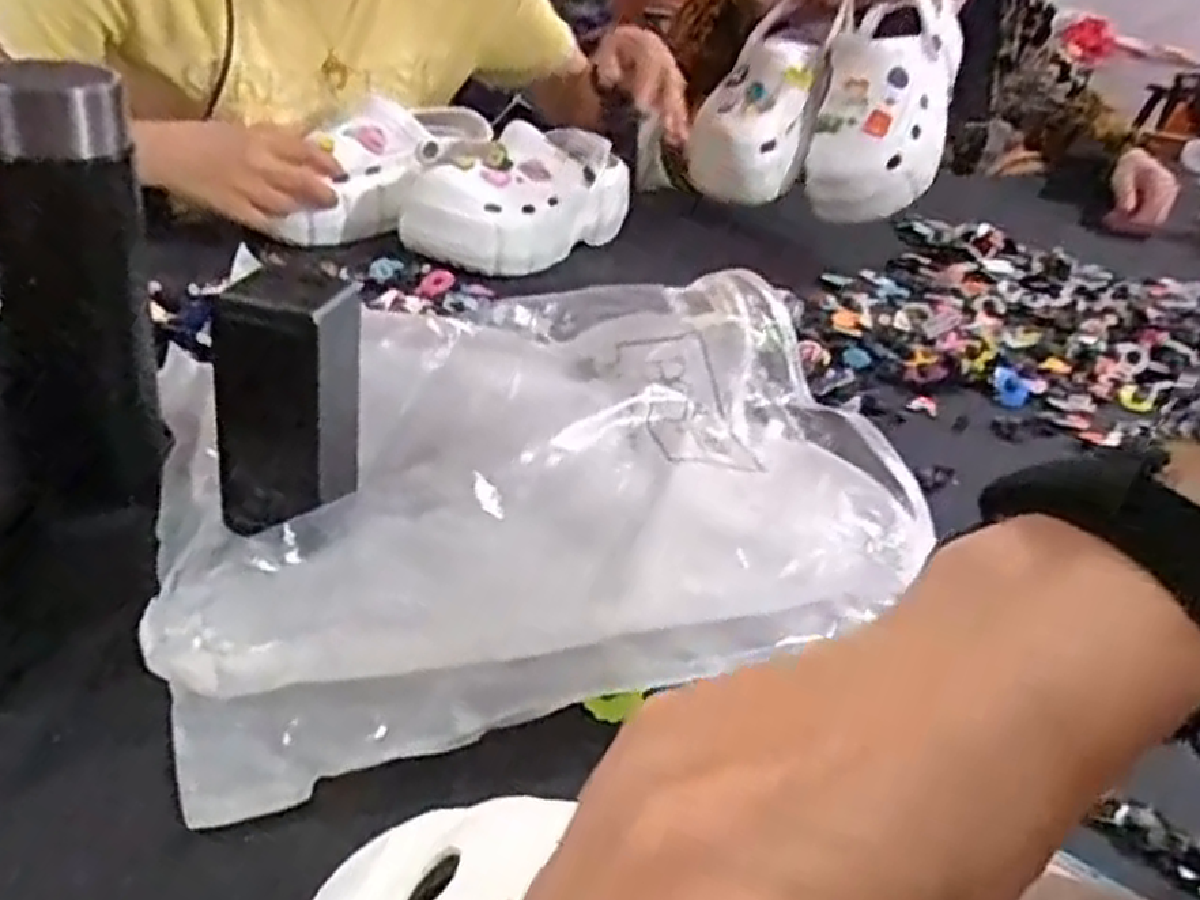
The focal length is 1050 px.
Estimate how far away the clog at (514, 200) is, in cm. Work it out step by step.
Opposite edges: (405, 247), (617, 156)
Real size ≈ 20.2 cm
Size in the image = √((617 − 405)² + (247 − 156)²) = 231 px
Distance = focal length × real size / size in the image = 1050 × 20.2 / 231 = 91.8 cm
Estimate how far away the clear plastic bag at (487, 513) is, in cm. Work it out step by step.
Opposite edges: (142, 657), (906, 468)
Real size ≈ 40.8 cm
Size in the image = √((906 − 142)² + (657 − 468)²) = 787 px
Distance = focal length × real size / size in the image = 1050 × 40.8 / 787 = 54.4 cm
